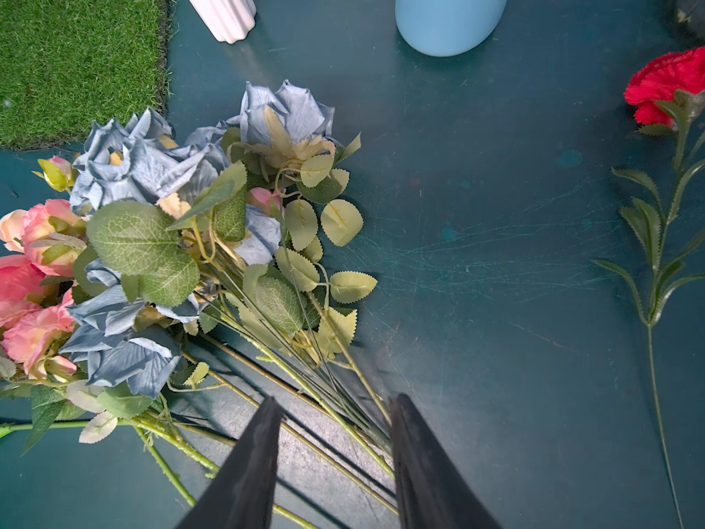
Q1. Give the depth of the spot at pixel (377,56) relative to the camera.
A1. 30.5 centimetres

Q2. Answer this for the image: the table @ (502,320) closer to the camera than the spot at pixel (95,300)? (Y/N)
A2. N

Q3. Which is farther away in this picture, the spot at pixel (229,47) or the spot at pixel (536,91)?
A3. The spot at pixel (229,47)

